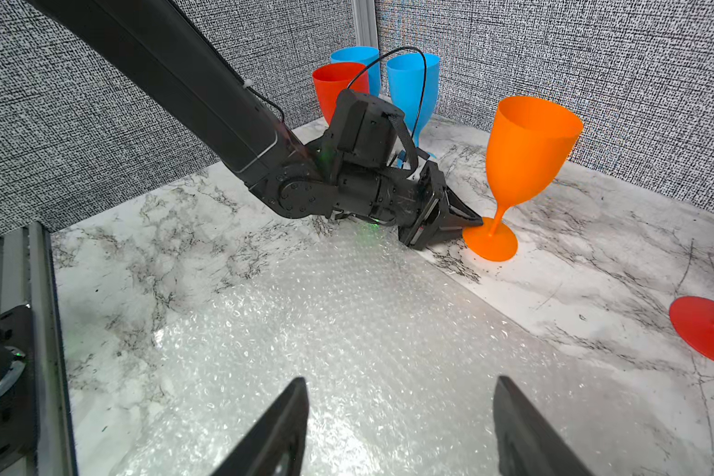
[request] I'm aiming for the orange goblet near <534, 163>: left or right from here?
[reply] Right
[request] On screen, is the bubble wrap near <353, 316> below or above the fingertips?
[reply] Above
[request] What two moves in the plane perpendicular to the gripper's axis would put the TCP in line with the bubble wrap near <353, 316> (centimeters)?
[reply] Left 5.9 centimetres, down 16.8 centimetres
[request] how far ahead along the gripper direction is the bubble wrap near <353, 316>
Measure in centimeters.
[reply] 21.6 centimetres
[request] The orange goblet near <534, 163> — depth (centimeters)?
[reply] 28.6 centimetres
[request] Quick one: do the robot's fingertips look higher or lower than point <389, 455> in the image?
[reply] Higher
